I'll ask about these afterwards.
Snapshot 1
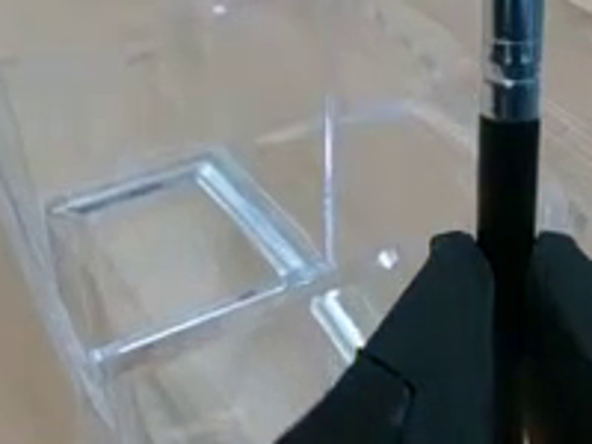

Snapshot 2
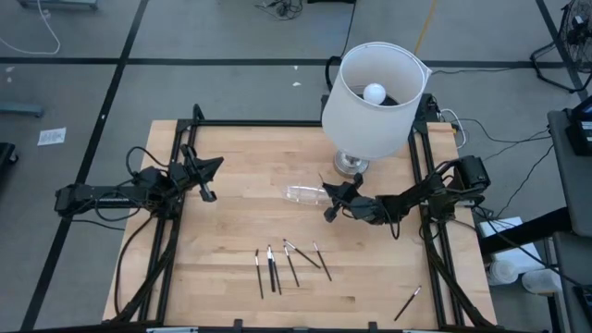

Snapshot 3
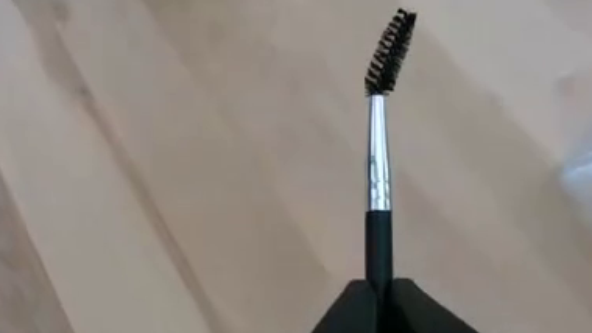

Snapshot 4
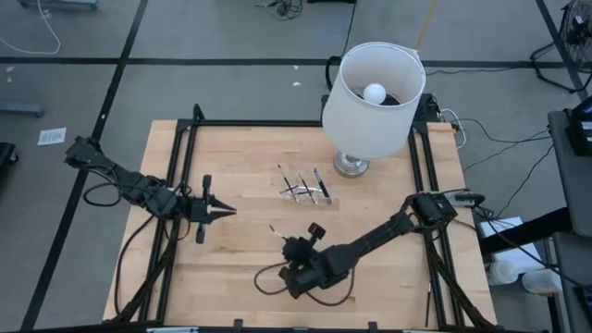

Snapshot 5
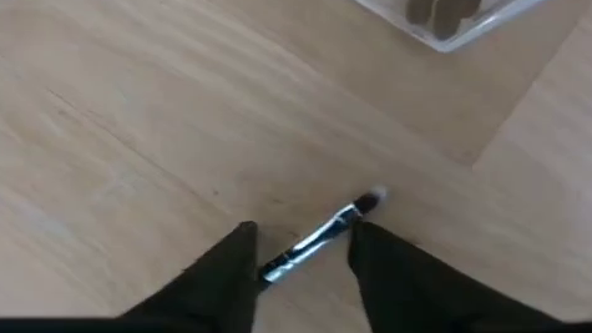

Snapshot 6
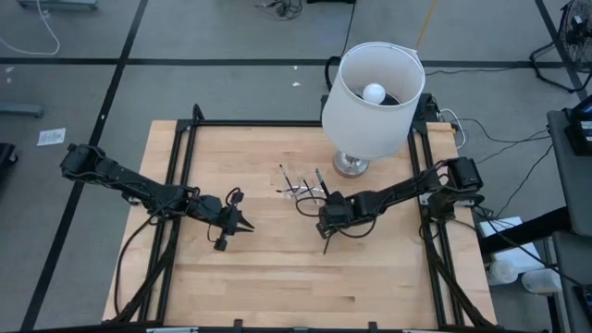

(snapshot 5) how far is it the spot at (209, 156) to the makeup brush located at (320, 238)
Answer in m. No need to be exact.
0.04 m
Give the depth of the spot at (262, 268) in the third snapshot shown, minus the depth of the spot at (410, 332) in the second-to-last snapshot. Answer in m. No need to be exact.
0.13 m
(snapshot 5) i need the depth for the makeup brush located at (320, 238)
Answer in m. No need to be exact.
0.12 m
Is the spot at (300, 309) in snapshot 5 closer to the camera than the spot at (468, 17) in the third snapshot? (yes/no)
yes
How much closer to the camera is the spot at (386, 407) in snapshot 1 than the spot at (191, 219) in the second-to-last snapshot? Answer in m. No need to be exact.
0.05 m
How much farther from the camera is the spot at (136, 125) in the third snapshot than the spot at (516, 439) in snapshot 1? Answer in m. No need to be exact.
0.14 m
